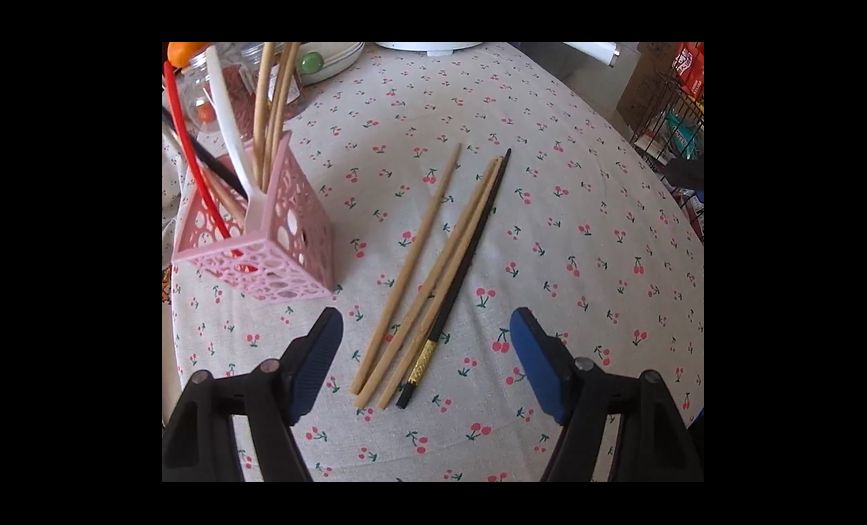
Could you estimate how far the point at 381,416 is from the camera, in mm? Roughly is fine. 159mm, roughly.
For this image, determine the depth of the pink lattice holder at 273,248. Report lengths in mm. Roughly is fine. Depth: 113mm.
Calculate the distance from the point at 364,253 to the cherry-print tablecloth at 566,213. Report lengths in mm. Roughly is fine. They're about 181mm apart.
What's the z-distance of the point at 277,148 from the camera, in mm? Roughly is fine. Somewhere near 125mm.
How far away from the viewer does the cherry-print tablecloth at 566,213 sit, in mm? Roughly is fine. Around 219mm.
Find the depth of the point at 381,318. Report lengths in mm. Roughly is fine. Roughly 183mm.
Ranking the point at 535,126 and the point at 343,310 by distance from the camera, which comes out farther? It's the point at 535,126.
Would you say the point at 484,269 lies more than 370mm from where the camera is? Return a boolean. False
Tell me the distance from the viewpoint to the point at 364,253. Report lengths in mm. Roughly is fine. Somewhere near 206mm.
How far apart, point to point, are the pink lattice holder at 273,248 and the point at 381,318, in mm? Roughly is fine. About 93mm, straight-line.
